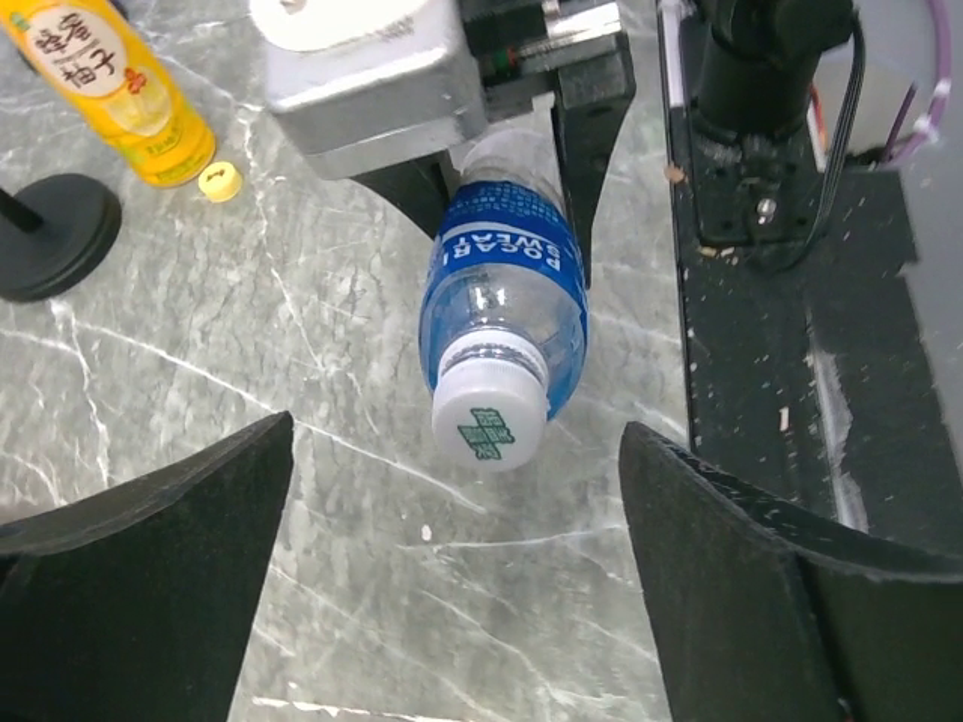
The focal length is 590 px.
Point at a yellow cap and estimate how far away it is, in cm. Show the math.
Location: (218, 181)
Edge pixels: (205, 193), (235, 170)
Apparent span = sqrt((235 - 205)^2 + (193 - 170)^2) = 38 px
Physical span: about 2.8 cm
Depth = focal length * physical span / apparent span = 590 * 2.8 / 38 = 43.5 cm
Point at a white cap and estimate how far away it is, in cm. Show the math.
Location: (489, 409)
Edge pixels: (482, 470), (500, 331)
Apparent span = sqrt((500 - 482)^2 + (470 - 331)^2) = 140 px
Physical span: about 3.7 cm
Depth = focal length * physical span / apparent span = 590 * 3.7 / 140 = 15.6 cm
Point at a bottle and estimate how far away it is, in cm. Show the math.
Location: (78, 44)
Edge pixels: (77, 105), (146, 47)
Apparent span = sqrt((146 - 77)^2 + (105 - 47)^2) = 90 px
Physical span: about 6.0 cm
Depth = focal length * physical span / apparent span = 590 * 6.0 / 90 = 39.3 cm
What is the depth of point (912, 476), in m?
0.271
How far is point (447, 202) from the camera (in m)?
0.213
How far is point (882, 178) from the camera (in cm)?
34.0
